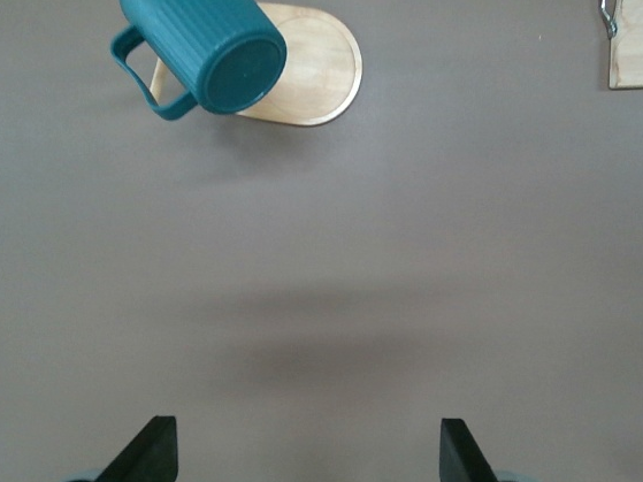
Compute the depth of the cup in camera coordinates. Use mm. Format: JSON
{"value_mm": 300}
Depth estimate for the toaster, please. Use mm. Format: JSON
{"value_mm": null}
